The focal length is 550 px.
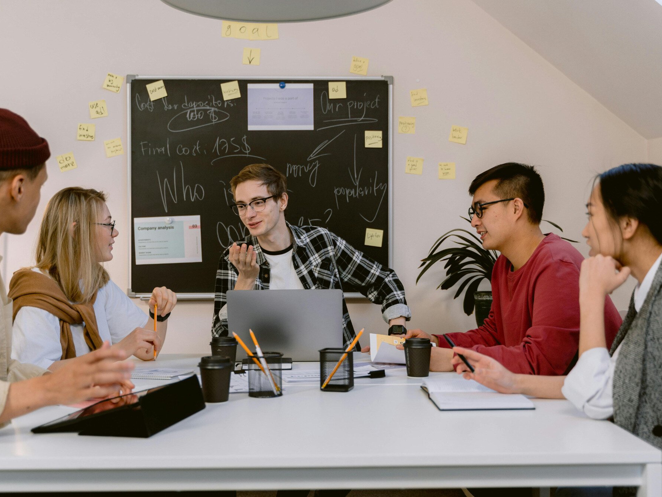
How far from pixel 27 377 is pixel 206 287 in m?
1.66

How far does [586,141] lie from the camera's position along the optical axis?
10.2ft

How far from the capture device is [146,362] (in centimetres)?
199

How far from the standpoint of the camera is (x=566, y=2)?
2.59m

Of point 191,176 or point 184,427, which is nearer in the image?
point 184,427

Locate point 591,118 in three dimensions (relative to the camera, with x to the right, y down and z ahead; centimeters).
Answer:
(145, -73, 312)

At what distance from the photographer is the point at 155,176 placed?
2.98 metres

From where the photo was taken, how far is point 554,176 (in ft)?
10.2

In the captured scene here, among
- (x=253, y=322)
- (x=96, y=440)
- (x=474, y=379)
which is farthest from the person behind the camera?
(x=253, y=322)

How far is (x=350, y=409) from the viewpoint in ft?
3.99

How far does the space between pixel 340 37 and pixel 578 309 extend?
210 centimetres

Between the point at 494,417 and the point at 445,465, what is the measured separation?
0.27 meters

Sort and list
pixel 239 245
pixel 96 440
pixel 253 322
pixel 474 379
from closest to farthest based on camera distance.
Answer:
pixel 96 440 < pixel 474 379 < pixel 253 322 < pixel 239 245

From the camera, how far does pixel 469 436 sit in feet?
3.33

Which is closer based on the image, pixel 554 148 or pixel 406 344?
pixel 406 344

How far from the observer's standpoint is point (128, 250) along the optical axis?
2.96 m

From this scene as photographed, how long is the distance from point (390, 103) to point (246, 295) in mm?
1708

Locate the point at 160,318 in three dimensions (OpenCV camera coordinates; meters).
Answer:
(-0.71, 0.29, 2.27)

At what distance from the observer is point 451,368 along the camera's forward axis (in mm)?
1701

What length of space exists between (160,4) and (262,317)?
7.05 feet

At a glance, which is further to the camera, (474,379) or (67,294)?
(67,294)

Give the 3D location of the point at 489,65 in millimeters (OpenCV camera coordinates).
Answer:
(880, -1018, 3091)

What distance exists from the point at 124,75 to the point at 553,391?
2711mm
